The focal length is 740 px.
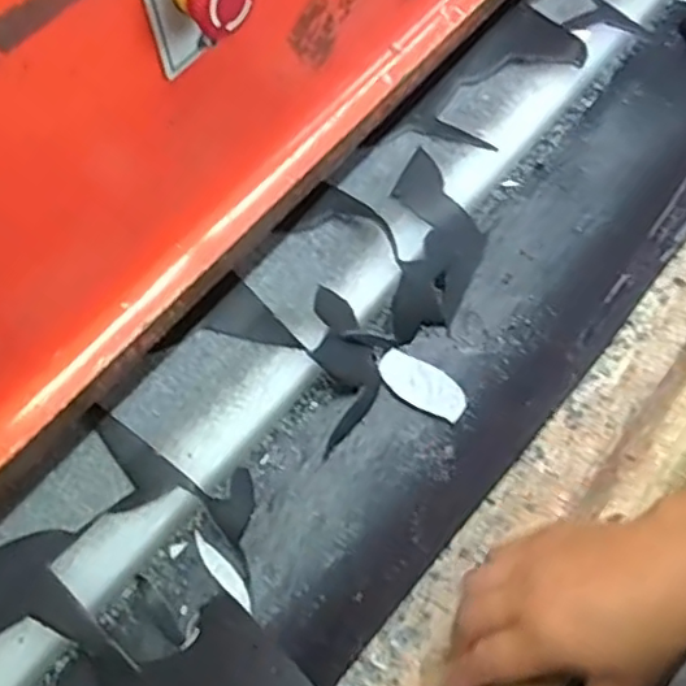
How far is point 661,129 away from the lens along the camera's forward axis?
62.3 cm

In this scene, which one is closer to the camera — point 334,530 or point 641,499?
point 641,499

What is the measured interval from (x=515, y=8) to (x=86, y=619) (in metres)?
0.579

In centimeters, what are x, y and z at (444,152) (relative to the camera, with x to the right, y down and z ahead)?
(8.0, -15.0, 58.2)

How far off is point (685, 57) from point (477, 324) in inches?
13.24

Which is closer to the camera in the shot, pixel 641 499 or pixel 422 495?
pixel 641 499

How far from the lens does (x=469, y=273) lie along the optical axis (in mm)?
554

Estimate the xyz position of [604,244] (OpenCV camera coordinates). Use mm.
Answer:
(199, -75, 569)

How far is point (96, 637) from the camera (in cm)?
43.6

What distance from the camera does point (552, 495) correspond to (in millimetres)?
481

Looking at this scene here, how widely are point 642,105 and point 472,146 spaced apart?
172 millimetres

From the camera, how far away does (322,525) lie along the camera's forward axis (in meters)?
0.490

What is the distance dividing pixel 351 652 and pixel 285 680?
0.134ft

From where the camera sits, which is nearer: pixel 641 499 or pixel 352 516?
pixel 641 499

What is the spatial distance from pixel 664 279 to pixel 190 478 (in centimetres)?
36.6

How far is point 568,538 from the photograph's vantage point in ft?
1.259

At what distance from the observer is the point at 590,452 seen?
0.493m

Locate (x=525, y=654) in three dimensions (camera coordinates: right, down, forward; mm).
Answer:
(89, 151, 366)

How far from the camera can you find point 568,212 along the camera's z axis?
1.941 ft

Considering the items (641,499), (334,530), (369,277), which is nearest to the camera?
(641,499)

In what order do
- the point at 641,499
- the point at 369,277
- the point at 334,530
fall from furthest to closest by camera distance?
the point at 369,277
the point at 334,530
the point at 641,499

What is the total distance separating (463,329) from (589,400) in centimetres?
10.2

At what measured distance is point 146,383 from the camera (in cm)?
50.1
